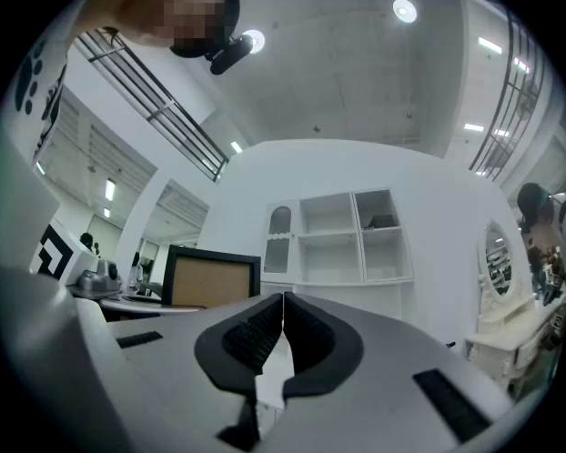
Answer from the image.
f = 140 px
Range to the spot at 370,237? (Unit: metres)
0.883 metres
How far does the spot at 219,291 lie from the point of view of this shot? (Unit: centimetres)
14.6 centimetres
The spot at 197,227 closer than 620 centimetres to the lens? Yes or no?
yes
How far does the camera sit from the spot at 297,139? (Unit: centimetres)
213.8 centimetres
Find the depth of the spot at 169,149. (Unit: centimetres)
157.1 centimetres
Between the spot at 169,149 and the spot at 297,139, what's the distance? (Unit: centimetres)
207.9 centimetres
